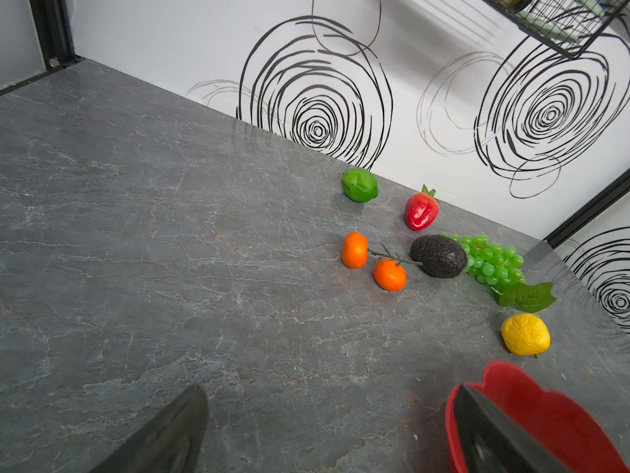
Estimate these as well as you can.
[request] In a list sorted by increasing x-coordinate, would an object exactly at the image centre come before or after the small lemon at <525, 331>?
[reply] before
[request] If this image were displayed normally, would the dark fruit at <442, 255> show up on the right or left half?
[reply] right
